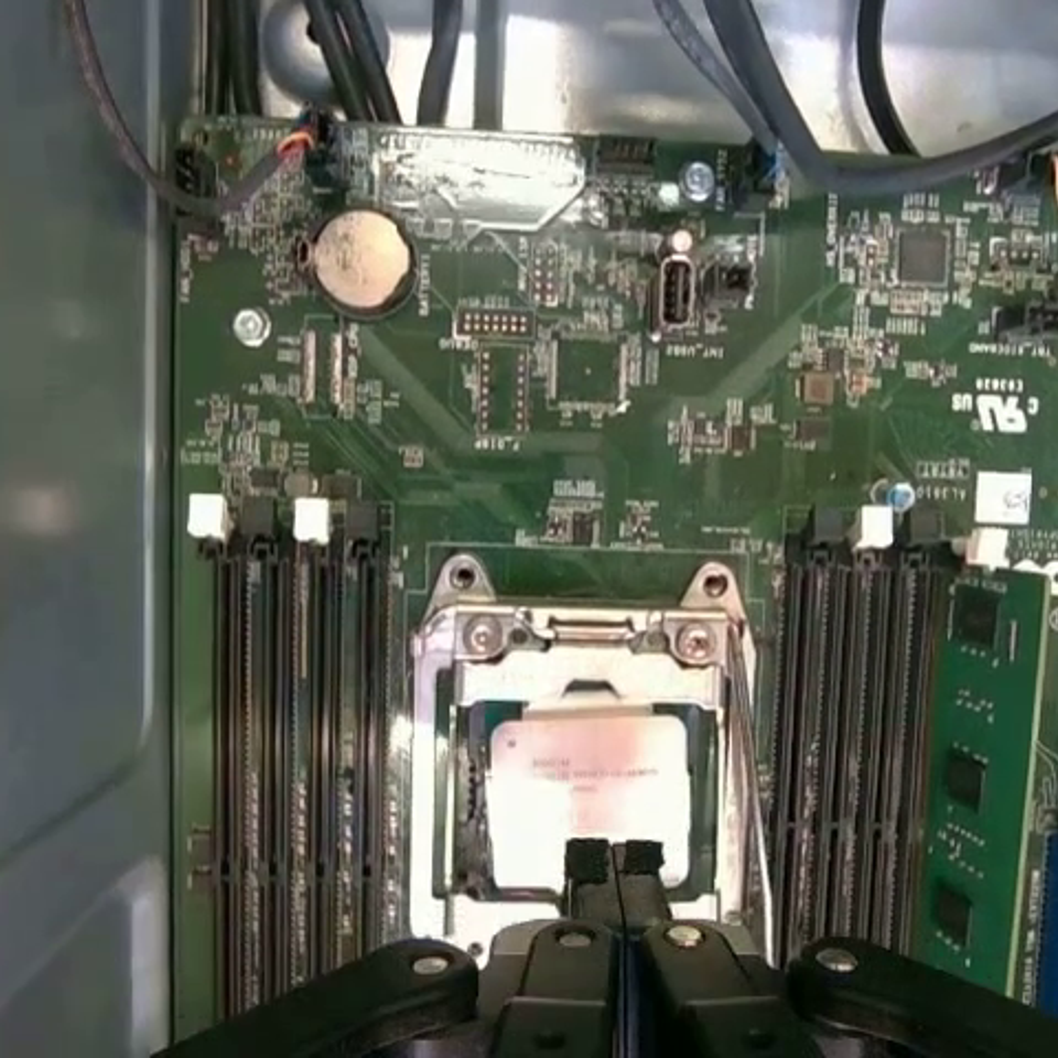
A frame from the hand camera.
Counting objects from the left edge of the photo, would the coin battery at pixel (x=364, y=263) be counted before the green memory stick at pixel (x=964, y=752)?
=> yes
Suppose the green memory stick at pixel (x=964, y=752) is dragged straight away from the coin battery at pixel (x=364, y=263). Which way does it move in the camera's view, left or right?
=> right
